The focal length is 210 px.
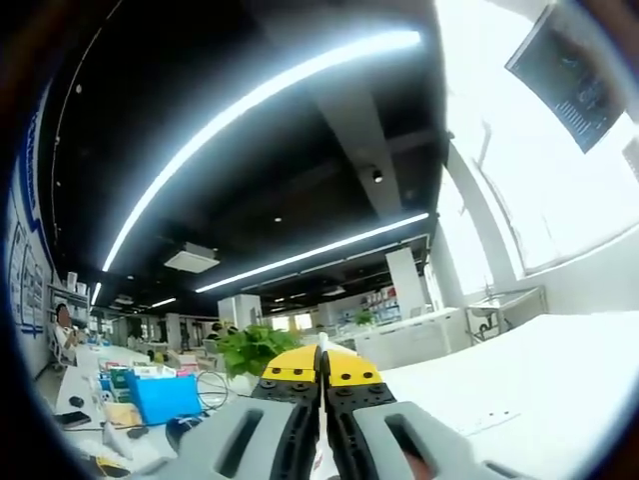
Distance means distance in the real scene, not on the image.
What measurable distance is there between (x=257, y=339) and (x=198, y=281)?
4759 mm

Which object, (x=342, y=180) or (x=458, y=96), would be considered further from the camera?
(x=342, y=180)

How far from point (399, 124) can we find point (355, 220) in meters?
1.923

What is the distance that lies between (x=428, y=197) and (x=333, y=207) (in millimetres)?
1734

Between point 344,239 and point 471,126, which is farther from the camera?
point 344,239

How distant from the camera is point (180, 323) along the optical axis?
14.264 feet

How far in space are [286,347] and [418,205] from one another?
3605mm

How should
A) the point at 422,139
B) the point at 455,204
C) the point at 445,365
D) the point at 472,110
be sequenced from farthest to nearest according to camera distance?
the point at 455,204 > the point at 422,139 > the point at 472,110 > the point at 445,365

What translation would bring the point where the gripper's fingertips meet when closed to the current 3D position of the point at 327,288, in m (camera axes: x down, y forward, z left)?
(0.902, 4.708, 0.106)

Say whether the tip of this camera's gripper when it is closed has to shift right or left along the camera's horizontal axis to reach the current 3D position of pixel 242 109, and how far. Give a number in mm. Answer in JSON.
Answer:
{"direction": "left", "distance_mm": 714}

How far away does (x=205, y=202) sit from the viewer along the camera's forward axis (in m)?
2.497

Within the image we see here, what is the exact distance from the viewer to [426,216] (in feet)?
12.483

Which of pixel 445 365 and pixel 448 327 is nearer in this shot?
pixel 445 365

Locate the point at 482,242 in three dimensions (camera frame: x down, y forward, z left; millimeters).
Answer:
(-52, 2013, -1748)

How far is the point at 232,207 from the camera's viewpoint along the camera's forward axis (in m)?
2.732

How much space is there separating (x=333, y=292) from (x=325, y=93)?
4.105 m

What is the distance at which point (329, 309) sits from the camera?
15.969ft

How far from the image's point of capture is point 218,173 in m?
2.140

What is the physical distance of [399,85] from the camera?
1.585 metres

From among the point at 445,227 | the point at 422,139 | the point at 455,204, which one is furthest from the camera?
the point at 445,227

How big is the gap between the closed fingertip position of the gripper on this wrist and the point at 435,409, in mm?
450

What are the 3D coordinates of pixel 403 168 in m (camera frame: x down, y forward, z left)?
(-1.103, 2.721, -1.009)

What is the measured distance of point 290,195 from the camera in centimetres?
280.8

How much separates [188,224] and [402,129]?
3.330m

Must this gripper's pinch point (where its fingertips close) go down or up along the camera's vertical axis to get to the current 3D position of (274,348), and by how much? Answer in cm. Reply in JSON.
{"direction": "down", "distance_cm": 29.7}

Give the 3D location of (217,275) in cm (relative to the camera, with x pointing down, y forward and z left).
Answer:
(66.2, 438.0, 266.9)

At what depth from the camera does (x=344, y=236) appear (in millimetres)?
4091
